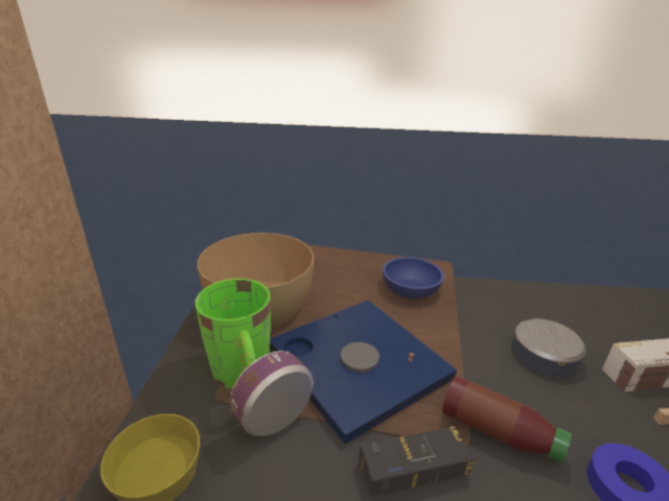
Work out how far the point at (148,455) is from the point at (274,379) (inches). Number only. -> 6
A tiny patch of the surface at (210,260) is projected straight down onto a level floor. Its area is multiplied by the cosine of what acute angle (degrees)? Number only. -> 85
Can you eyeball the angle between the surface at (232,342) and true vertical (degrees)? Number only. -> 3
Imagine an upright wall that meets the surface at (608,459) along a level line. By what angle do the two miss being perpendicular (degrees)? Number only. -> 0
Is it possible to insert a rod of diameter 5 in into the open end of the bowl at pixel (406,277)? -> No.
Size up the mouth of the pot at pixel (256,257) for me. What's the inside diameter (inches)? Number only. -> 6
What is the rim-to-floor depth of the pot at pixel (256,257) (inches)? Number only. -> 3
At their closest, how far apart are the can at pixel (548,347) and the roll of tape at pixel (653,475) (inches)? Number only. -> 4
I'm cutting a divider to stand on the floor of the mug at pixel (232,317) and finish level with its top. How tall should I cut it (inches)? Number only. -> 4
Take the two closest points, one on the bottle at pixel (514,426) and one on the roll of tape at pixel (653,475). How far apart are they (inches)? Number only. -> 1
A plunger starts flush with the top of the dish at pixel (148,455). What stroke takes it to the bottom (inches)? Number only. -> 1
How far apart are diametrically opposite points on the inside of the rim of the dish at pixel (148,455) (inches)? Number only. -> 3
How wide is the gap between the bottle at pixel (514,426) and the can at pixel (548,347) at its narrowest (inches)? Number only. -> 4
